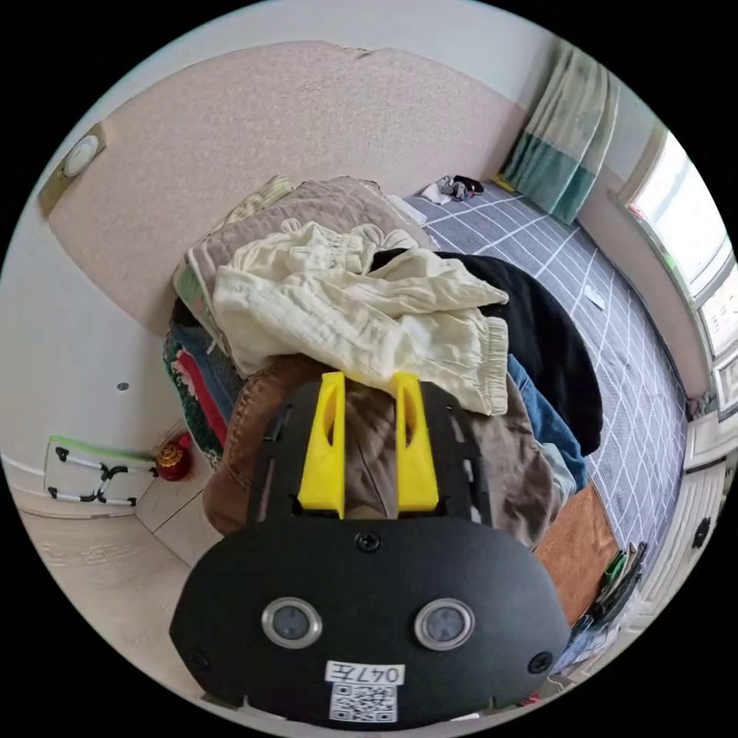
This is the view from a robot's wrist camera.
**What's the distance from my viewpoint to pixel [475, 216]?**
1086 mm.

**Work out how far pixel [533, 218] is from pixel [500, 250].**
901 mm.

**Measure pixel [475, 216] to pixel [269, 195], straight line.**
1246 mm.

**How far does the camera sit from pixel [216, 267]?**
372 mm.

**If you measured from the camera, how much farther would pixel [533, 218] be than pixel [194, 309]?**
803 mm.

